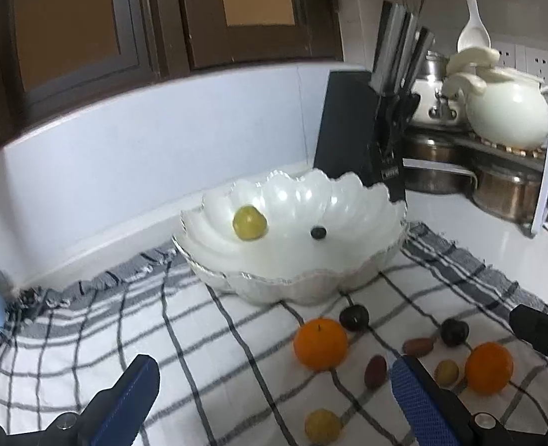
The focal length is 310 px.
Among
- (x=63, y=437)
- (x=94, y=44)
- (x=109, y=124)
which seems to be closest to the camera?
(x=63, y=437)

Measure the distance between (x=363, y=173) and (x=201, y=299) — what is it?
0.297 meters

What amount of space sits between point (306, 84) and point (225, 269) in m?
0.385

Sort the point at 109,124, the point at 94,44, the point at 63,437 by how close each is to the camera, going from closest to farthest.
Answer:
the point at 63,437 → the point at 109,124 → the point at 94,44

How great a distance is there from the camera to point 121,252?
0.440m

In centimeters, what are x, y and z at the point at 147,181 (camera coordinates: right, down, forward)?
(-19.6, -7.0, 45.2)

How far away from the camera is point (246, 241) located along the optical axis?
438 millimetres

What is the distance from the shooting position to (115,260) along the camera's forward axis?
43.6 cm

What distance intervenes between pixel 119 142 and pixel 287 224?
28.5 cm

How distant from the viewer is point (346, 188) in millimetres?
459

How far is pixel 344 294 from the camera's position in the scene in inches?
12.75

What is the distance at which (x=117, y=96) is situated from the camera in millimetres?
393

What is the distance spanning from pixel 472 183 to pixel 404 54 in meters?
0.283

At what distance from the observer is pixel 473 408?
6.88 inches

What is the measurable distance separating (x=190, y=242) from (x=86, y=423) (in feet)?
1.042

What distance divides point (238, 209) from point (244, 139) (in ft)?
0.443

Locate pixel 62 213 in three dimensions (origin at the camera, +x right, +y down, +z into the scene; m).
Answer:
(-0.318, -0.027, 0.386)

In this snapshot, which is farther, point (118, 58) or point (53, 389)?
point (118, 58)

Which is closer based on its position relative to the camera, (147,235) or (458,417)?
(458,417)

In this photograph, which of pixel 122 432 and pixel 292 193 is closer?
pixel 122 432

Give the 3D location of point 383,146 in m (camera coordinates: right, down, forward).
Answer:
(0.164, -0.121, 0.441)

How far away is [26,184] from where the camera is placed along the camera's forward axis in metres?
0.338

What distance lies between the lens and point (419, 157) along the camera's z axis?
1.711 ft
